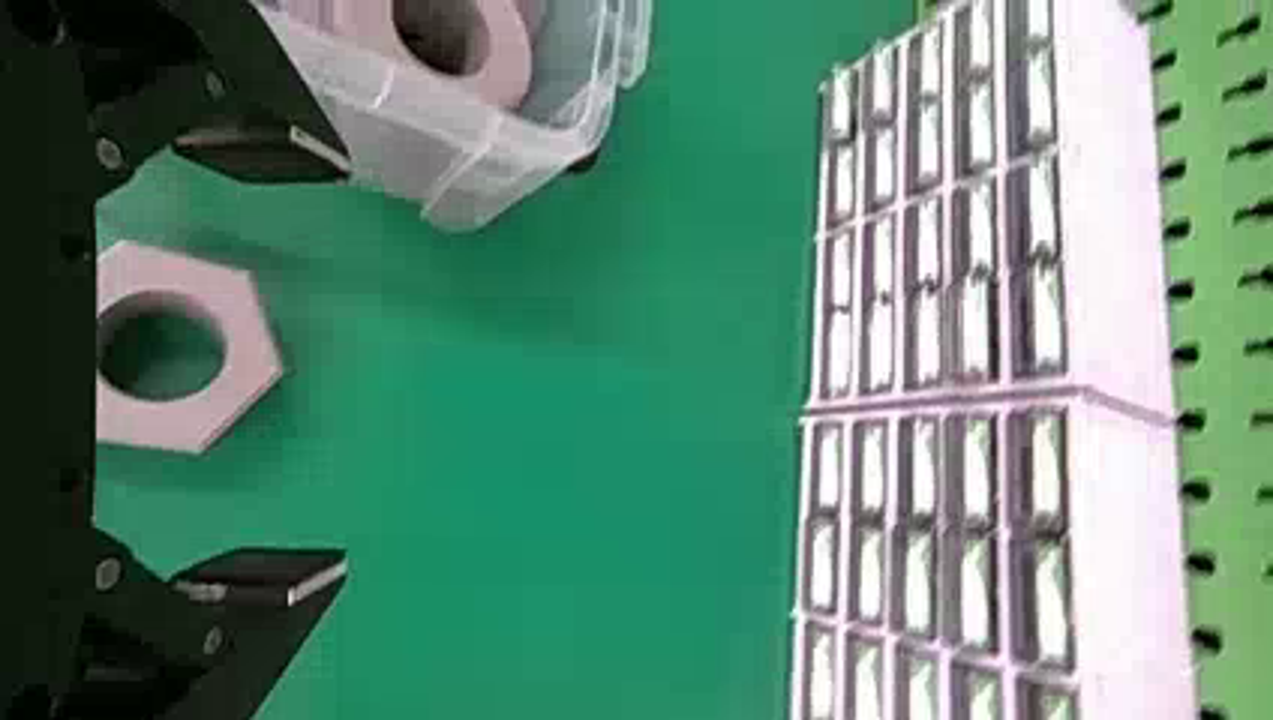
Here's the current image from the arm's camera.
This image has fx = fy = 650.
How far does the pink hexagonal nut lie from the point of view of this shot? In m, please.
0.282
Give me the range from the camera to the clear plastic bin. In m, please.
0.308
